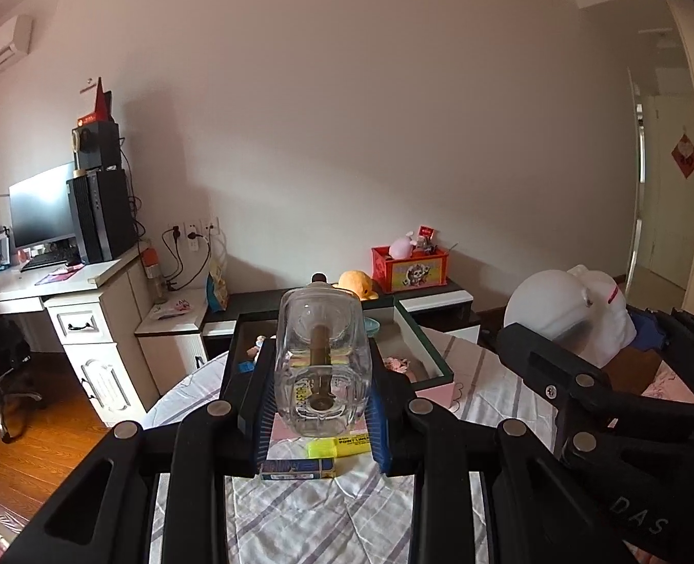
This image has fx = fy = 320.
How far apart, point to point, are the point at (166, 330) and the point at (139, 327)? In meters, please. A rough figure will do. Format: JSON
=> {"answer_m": 0.14}
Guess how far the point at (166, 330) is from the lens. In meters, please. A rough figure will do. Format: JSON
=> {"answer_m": 1.07}
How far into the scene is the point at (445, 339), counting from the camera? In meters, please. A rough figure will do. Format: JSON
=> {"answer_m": 0.51}
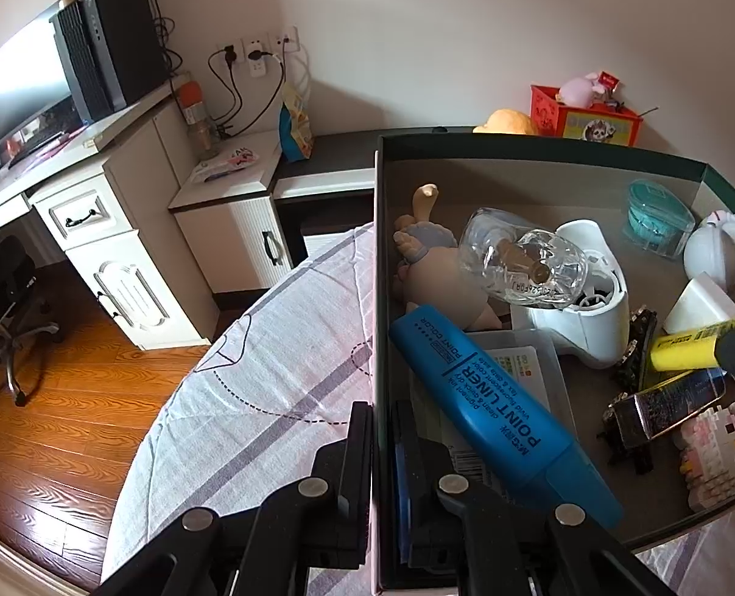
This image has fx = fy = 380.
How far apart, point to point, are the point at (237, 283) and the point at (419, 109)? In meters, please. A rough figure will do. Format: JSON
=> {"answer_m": 0.78}
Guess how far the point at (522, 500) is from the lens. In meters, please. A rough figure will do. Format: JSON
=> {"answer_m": 0.09}
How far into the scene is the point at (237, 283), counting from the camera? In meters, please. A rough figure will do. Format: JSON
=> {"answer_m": 1.10}
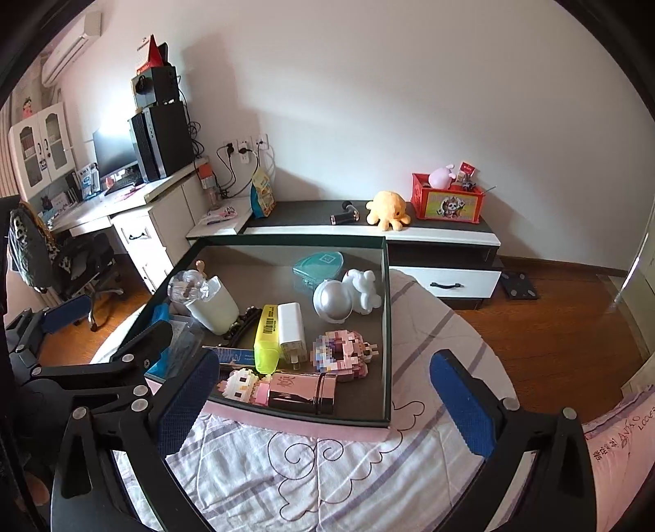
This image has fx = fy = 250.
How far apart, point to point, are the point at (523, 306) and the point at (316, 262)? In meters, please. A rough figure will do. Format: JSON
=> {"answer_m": 1.40}
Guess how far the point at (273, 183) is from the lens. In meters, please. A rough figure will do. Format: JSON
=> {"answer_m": 1.25}
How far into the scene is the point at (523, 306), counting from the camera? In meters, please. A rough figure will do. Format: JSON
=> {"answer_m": 1.10}
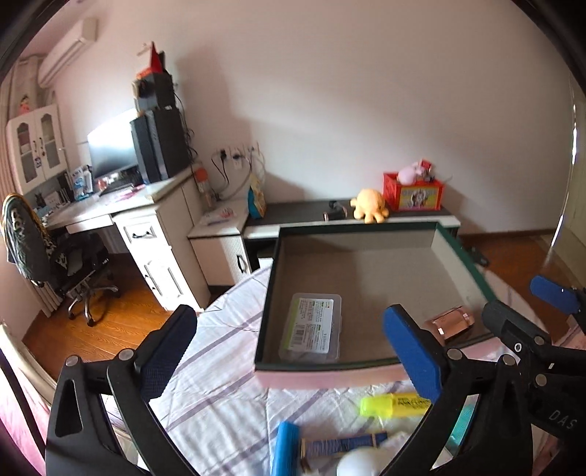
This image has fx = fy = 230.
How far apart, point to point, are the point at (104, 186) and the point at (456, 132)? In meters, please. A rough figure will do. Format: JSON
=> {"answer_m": 2.50}
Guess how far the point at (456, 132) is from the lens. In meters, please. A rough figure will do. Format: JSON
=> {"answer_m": 1.01}
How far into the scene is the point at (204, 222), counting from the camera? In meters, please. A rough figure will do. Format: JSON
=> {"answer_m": 1.13}
